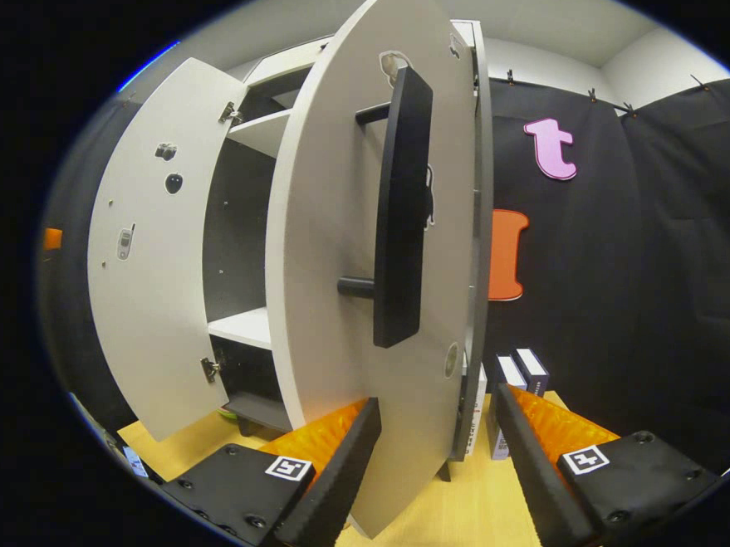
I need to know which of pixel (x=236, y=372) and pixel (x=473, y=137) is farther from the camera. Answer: Pixel (x=236, y=372).
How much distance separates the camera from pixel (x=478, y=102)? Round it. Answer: 0.26 metres.
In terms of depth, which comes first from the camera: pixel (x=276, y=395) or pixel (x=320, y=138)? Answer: Pixel (x=320, y=138).
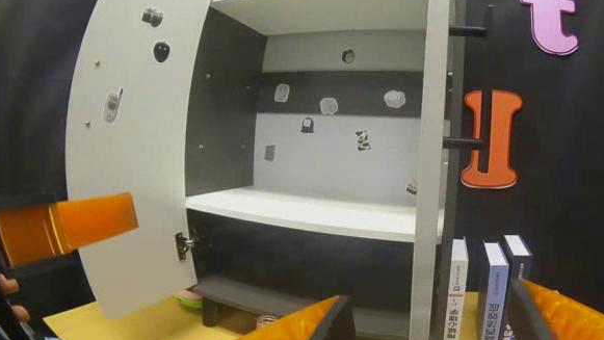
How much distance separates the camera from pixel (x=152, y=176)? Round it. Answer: 0.53 metres.
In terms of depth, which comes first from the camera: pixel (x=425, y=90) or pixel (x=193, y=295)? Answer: Pixel (x=425, y=90).
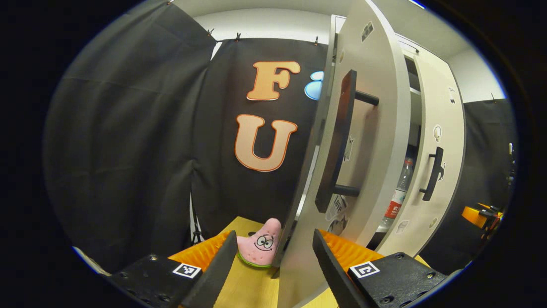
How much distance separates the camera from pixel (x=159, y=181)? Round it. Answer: 0.56 metres.
